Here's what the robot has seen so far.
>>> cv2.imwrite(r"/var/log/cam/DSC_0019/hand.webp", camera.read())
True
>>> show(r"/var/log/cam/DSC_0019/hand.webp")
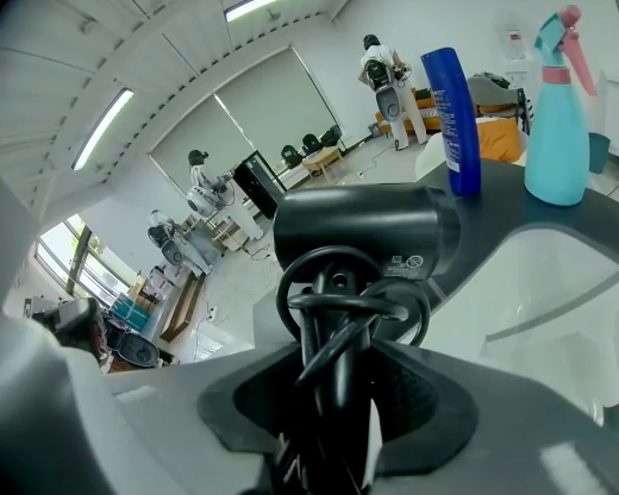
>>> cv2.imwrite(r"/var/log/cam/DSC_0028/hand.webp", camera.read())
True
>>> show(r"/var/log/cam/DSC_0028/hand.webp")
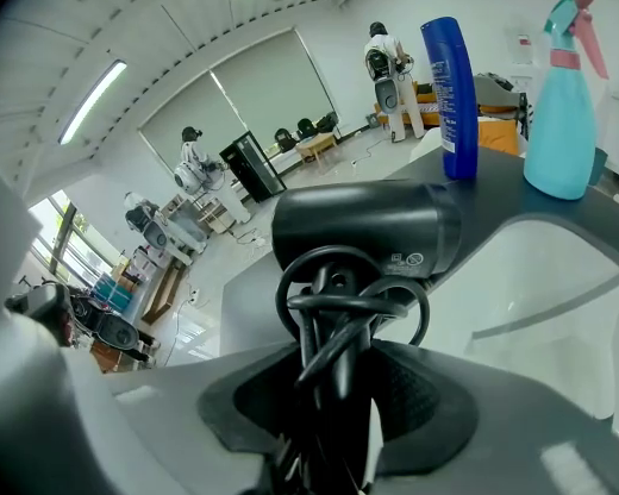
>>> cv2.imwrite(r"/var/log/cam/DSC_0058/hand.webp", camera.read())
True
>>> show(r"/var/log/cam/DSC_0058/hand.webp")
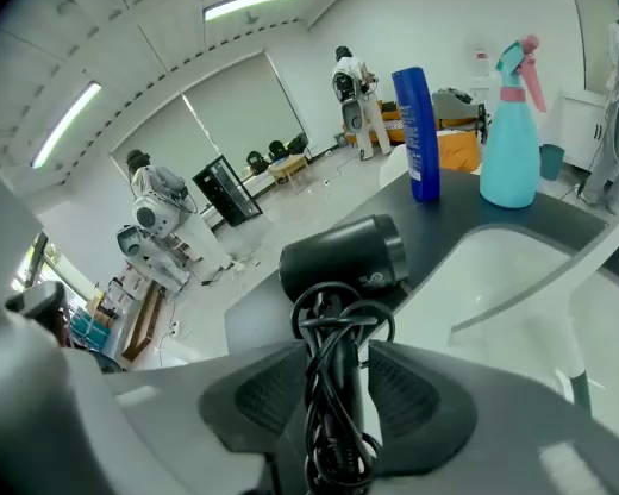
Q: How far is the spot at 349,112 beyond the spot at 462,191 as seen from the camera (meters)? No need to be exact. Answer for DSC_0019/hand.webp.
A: 3.2 m
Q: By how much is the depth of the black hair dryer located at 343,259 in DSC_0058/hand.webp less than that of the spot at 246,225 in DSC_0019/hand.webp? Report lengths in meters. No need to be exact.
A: 2.8 m
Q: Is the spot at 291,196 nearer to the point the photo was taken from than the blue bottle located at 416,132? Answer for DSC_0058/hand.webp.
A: No
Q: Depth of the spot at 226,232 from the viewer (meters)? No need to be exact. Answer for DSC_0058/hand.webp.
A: 3.3 m
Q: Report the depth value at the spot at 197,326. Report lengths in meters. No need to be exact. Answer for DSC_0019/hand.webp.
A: 2.3 m
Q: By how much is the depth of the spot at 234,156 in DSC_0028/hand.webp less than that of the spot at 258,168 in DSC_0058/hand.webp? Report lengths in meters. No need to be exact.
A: 0.8 m
